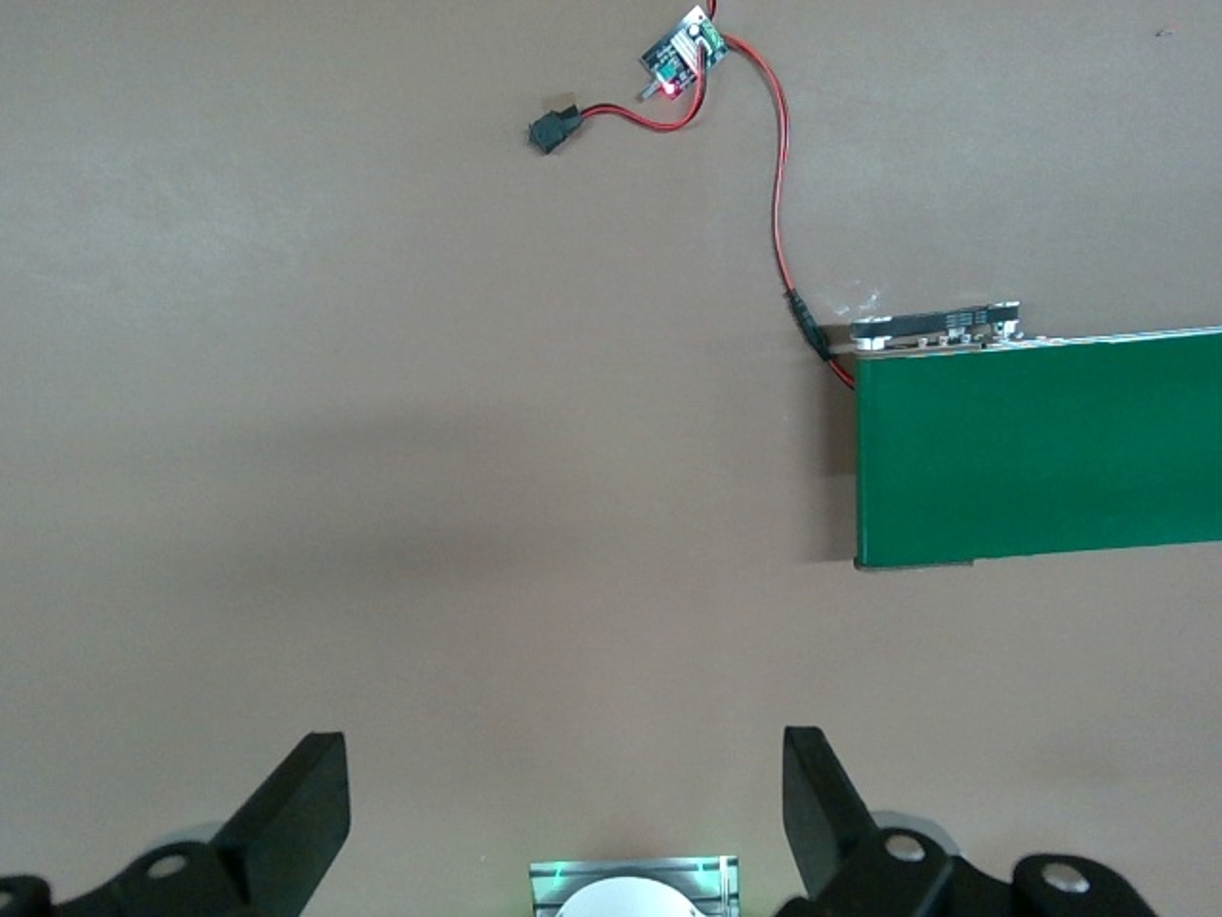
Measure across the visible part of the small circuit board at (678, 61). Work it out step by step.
Real size ≈ 3.4 cm
Edges: (660, 40), (694, 79)
Apparent size = √((694 - 660)² + (79 - 40)²) = 52 px
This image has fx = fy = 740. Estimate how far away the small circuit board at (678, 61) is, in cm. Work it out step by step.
Distance from the camera = focal length · real size / apparent size = 740 · 3.4 / 52 = 48.4 cm
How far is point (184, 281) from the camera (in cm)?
55.8
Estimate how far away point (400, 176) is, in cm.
53.5
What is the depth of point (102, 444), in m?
0.594
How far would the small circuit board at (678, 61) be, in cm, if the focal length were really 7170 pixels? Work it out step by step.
Distance from the camera = focal length · real size / apparent size = 7170 · 3.4 / 52 = 468.8 cm
